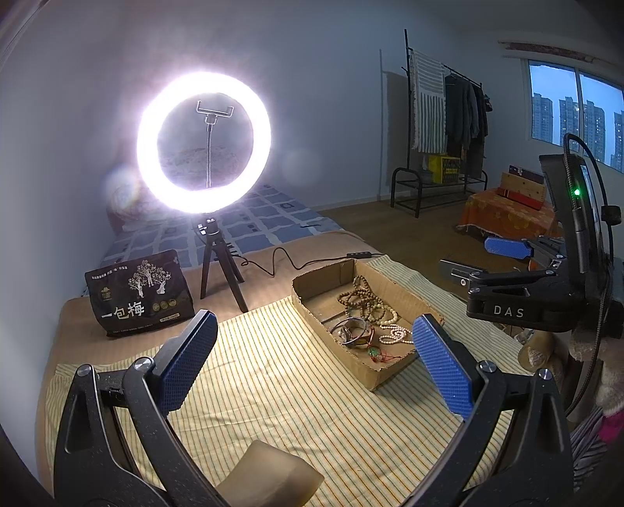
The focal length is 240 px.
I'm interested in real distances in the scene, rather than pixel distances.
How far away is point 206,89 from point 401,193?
7.767ft

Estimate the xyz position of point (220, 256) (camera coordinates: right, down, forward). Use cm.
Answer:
(-18.9, 2.0, 47.0)

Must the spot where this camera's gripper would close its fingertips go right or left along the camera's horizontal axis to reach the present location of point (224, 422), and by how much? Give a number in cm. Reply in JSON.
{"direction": "left", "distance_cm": 12.6}

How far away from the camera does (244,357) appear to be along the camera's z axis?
376 millimetres

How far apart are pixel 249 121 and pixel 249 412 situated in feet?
1.637

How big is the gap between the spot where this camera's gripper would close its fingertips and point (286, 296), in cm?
41.4

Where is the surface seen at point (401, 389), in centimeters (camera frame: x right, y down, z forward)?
(13.6, 21.9, 30.5)

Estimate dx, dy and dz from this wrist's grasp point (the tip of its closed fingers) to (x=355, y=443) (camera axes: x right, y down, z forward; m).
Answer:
(0.056, 0.224, 0.103)

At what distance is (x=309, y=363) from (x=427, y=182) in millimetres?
2022

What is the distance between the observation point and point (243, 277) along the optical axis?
60.8 cm

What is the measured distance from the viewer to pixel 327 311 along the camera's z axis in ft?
1.539

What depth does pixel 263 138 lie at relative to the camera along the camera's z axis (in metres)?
0.439

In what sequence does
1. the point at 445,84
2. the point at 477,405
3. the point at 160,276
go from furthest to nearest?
the point at 445,84 → the point at 160,276 → the point at 477,405

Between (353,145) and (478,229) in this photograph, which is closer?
(478,229)

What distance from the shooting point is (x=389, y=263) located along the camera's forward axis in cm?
63.4

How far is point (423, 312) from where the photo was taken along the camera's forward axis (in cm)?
39.6

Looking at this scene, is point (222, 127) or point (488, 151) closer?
point (222, 127)

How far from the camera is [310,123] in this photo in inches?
68.17

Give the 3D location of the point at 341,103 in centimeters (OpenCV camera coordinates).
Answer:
(24.0, -120.3, 176.4)

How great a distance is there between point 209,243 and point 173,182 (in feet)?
0.500

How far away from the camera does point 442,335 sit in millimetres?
85

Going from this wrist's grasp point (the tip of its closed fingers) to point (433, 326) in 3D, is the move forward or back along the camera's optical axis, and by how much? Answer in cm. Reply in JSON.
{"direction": "back", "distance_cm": 3.8}

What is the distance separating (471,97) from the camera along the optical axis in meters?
1.609

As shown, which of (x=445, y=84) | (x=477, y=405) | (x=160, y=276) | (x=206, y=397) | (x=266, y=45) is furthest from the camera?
(x=445, y=84)

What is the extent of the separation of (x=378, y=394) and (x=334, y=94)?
2043mm

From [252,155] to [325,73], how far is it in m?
1.694

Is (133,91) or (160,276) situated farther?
(133,91)
